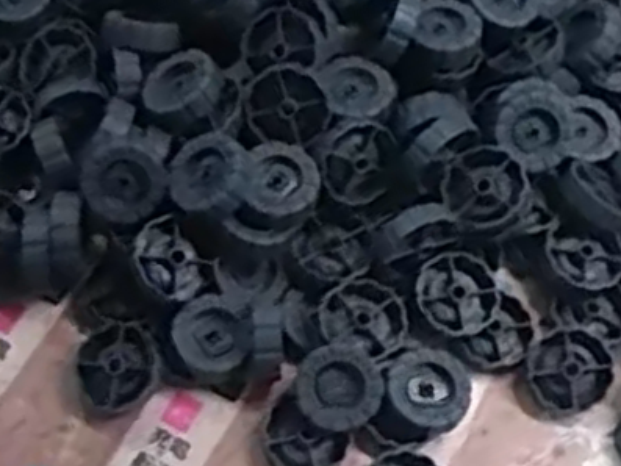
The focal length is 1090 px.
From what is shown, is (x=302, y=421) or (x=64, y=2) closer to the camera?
(x=302, y=421)

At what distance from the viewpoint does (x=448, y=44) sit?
0.533 m

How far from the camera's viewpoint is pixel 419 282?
0.509 meters

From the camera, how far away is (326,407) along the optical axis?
47.3 cm

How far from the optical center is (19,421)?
484 millimetres

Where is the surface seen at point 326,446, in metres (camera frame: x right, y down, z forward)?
(0.007, 0.095, 0.479)

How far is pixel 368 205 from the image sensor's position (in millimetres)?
521

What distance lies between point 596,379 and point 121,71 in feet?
0.897

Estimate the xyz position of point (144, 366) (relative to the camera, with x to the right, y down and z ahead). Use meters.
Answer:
(-0.074, 0.060, 0.480)

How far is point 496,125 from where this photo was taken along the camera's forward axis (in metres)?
0.532

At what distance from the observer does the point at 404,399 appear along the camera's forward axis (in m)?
0.482

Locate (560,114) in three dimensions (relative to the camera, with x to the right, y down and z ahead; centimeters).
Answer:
(12.0, -5.6, 52.6)

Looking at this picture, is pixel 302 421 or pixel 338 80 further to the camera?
pixel 338 80

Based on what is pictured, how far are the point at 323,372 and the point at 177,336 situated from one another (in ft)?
0.220

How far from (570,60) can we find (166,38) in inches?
8.03

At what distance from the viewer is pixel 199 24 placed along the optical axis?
542 mm

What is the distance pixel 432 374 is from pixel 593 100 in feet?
0.584

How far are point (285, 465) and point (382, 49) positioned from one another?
0.203 metres

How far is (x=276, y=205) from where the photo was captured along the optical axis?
495 millimetres

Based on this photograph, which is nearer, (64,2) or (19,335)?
(19,335)
